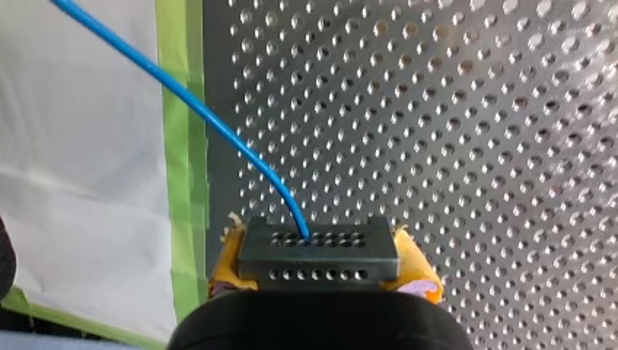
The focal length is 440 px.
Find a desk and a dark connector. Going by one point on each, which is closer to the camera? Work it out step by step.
Desk: pixel (452, 131), depth ≈ 32.3 cm
Dark connector: pixel (318, 247), depth ≈ 11.6 cm
Compare the depths: 11.6 < 32.3
Closer to the camera: dark connector
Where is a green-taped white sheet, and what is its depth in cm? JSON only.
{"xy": [80, 181], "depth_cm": 46.7}
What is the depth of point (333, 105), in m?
0.339
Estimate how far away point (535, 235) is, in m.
0.343
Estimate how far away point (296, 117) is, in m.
0.352
